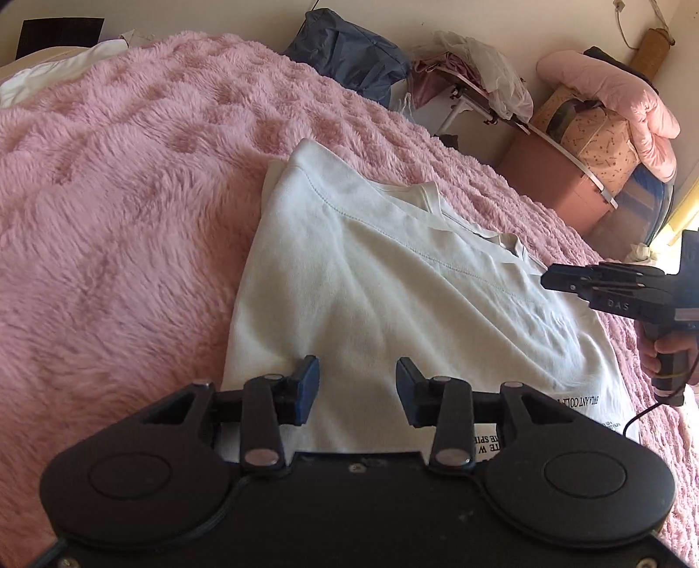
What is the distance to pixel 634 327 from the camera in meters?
0.620

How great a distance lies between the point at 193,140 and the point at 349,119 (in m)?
0.324

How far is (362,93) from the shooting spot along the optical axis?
3.930ft

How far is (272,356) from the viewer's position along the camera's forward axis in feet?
0.464

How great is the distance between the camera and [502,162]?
1574 millimetres

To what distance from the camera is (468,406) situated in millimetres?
80

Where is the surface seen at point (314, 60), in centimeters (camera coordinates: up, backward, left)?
(89.5, -106.7, 17.5)

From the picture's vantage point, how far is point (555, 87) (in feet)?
4.165

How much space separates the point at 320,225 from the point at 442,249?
0.130 m

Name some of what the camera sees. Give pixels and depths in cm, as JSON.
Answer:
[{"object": "pink blanket", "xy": [122, 210], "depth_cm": 14.4}, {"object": "white T-shirt", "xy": [393, 280], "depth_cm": 22.2}]

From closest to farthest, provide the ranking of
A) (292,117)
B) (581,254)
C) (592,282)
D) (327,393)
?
(327,393) → (592,282) → (292,117) → (581,254)

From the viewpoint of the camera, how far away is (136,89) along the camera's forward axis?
0.219 meters

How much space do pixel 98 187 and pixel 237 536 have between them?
0.194 metres

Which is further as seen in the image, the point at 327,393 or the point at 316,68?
the point at 316,68

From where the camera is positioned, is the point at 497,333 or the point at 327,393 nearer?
the point at 327,393

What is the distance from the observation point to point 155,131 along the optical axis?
197 mm

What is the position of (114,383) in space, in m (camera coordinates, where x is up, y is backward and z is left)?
(-0.039, -0.097, 0.096)

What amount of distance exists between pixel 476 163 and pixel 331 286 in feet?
2.702
